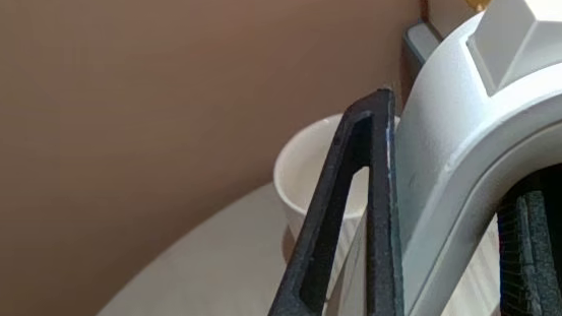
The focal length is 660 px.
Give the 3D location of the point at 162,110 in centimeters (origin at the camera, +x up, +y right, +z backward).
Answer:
(3.6, -8.5, -51.9)

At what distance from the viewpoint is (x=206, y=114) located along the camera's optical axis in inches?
20.89

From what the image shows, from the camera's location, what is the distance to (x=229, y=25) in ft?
1.60

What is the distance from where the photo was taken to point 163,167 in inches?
21.71

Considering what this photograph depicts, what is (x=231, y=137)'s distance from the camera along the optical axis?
549 millimetres

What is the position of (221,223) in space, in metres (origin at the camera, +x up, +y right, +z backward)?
(-0.052, -0.044, -0.547)

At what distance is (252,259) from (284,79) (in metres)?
0.14

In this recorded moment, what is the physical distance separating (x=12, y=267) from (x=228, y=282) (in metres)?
0.19

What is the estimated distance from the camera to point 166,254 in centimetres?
53.6

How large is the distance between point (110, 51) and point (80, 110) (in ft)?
0.17

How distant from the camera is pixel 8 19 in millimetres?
452

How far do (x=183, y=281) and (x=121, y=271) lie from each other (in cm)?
12.0

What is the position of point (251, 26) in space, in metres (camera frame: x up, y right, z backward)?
(0.095, -0.019, -0.492)

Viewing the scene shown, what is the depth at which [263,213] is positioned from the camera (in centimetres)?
54.1

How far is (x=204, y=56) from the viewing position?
1.634 ft

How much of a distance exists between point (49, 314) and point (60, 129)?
192mm

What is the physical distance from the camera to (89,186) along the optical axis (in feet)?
1.79

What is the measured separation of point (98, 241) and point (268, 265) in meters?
0.16
